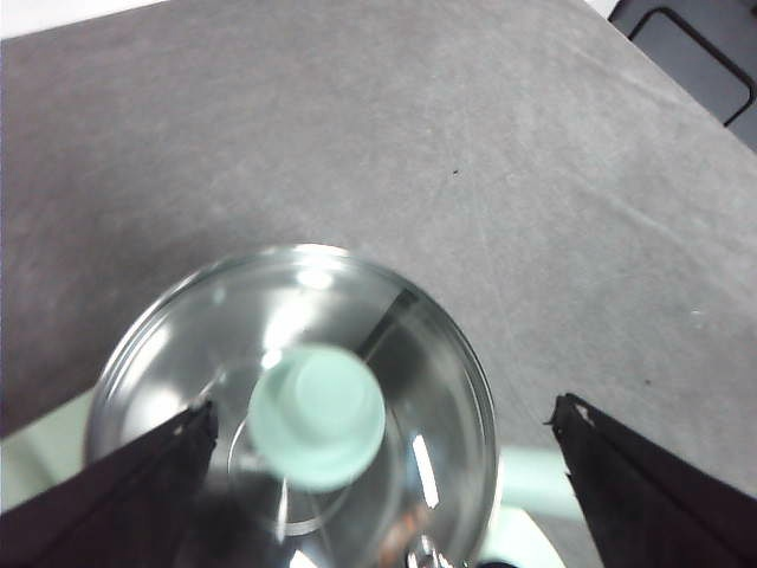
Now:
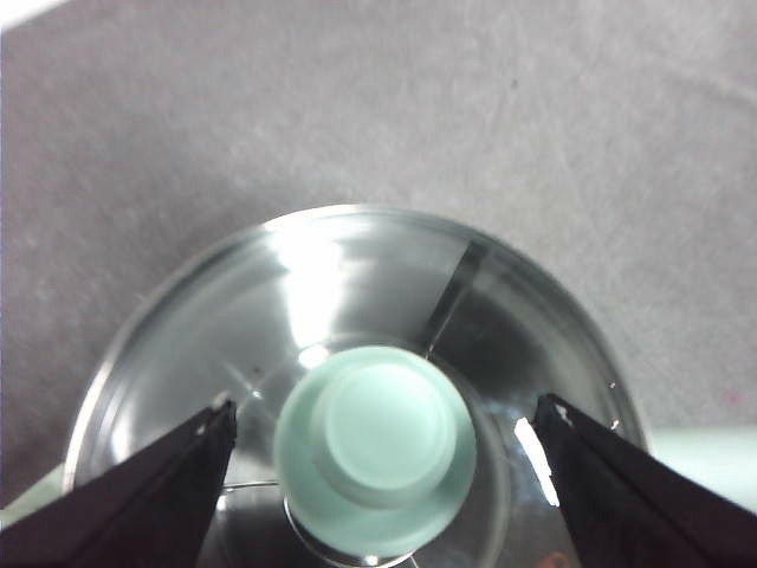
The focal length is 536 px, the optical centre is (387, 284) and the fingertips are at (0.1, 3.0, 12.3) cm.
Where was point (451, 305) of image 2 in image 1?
[382, 334]
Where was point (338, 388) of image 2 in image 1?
[305, 365]
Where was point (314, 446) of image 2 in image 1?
[283, 399]
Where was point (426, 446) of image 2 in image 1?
[356, 404]
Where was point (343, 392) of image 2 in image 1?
[309, 366]
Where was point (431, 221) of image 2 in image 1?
[379, 269]
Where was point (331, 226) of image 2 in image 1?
[305, 260]
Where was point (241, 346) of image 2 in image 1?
[223, 337]
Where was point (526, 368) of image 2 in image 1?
[428, 386]
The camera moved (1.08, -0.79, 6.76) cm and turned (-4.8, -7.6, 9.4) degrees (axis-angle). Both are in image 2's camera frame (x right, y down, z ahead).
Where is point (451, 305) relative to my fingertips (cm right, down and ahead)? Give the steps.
Match in image 1: (382, 334)
Lens distortion: small
Corrected for the turn = (382, 334) rotated by (4.8, 7.6, -9.4) degrees = (458, 284)
Parallax in y = 284 - 305 = -21 px
Pixels from centre = 284 - 284 = 0 px
Depth = (focal length · move down - pixels from centre · move ahead) / parallax = (536 · (-0.79) - 0 · 6.76) / (-21) = (-423.44 - 0) / (-21) = -423.44 / (-21) = 20.2 cm
Right of the camera = (x - centre x) · depth / focal length = (451 - 387) · 20.2 / 536 = 2.4 cm
Down from the camera = (y - centre y) · depth / focal length = (305 - 284) · 20.2 / 536 = 0.8 cm
Offset = (right, down, depth) - fingertips = (2.4, 0.8, 20.2) - (0.1, 3.0, 12.3) = (2.3, -2.2, 7.9) cm
Between the fingers? no
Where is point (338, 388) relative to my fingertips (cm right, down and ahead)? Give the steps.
Match in image 1: (305, 365)
Lens distortion: small
Corrected for the turn = (305, 365) rotated by (4.8, 7.6, -9.4) degrees = (387, 325)
Parallax in y = 325 - 388 = -63 px
Pixels from centre = 325 - 284 = 41 px
Depth = (focal length · move down - pixels from centre · move ahead) / parallax = (536 · (-0.79) - 41 · 6.76) / (-63) = (-423.44 - 277.16) / (-63) = -700.6 / (-63) = 11.1 cm
Right of the camera = (x - centre x) · depth / focal length = (338 - 387) · 11.1 / 536 = -1.0 cm
Down from the camera = (y - centre y) · depth / focal length = (388 - 284) · 11.1 / 536 = 2.2 cm
Offset = (right, down, depth) - fingertips = (-1.0, 2.2, 11.1) - (0.1, 3.0, 12.3) = (-1.1, -0.8, -1.2) cm
Between the fingers? maybe
